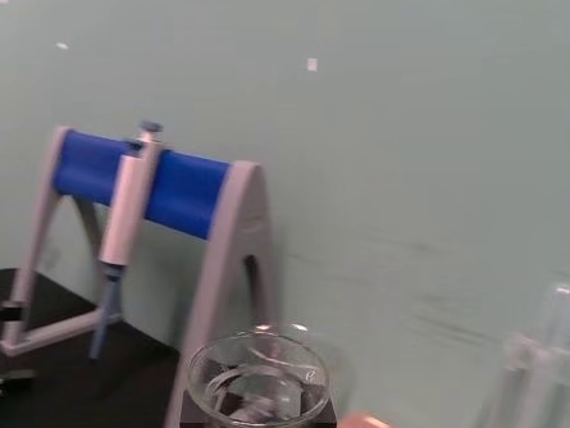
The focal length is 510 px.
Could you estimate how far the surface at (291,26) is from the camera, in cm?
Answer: The surface at (291,26) sits about 48.3 cm away.
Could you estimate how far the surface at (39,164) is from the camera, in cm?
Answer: Its depth is about 78.8 cm.
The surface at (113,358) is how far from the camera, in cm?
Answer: The surface at (113,358) sits about 59.6 cm away.
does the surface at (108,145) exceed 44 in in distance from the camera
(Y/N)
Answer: N
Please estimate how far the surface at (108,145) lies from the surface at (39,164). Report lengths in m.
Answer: approx 0.344 m
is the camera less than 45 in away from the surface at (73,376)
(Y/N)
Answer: Y
